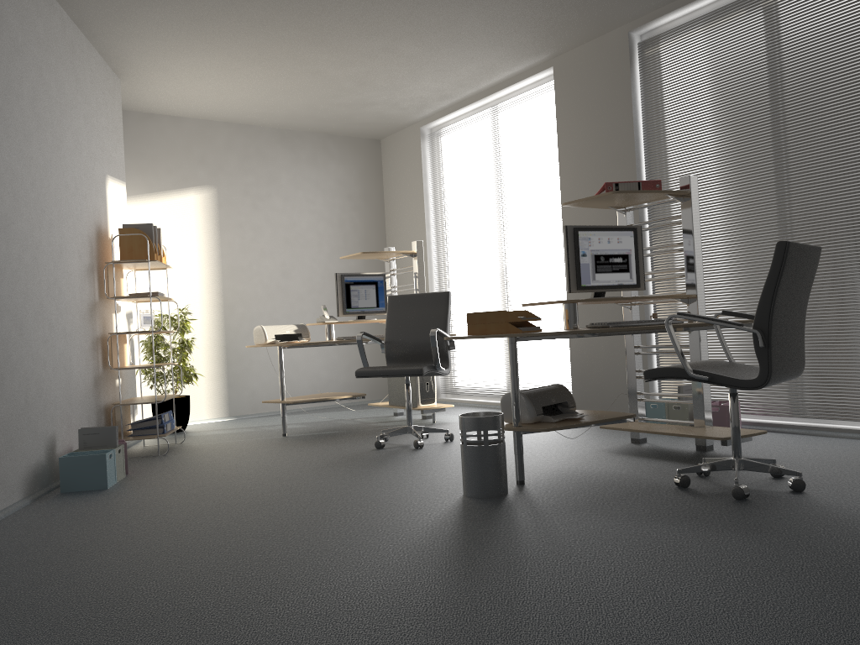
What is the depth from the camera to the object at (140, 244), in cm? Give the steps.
Edge pixels: (119, 243), (161, 243)
Real size parallel to the image plane ~ 30.8 cm
Apparent size = 161 - 119 = 42 px
Focal length ~ 740 px
Depth = focal length * real size / apparent size = 740 * 30.8 / 42 = 542.7 cm
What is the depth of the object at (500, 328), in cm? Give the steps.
Edge pixels: (468, 329), (539, 326)
Real size parallel to the image plane ~ 36.1 cm
Apparent size = sqrt((539 - 468)**2 + (329 - 326)**2) = 71 px
Depth = focal length * real size / apparent size = 740 * 36.1 / 71 = 376.3 cm
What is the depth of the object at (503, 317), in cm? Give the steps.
Edge pixels: (467, 319), (539, 317)
Real size parallel to the image plane ~ 36.6 cm
Apparent size = sqrt((539 - 467)**2 + (319 - 317)**2) = 72 px
Depth = focal length * real size / apparent size = 740 * 36.6 / 72 = 376.2 cm
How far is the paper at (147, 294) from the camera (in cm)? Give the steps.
Edge pixels: (128, 294), (165, 294)
Real size parallel to the image plane ~ 27.3 cm
Apparent size = 165 - 128 = 37 px
Depth = focal length * real size / apparent size = 740 * 27.3 / 37 = 546.0 cm
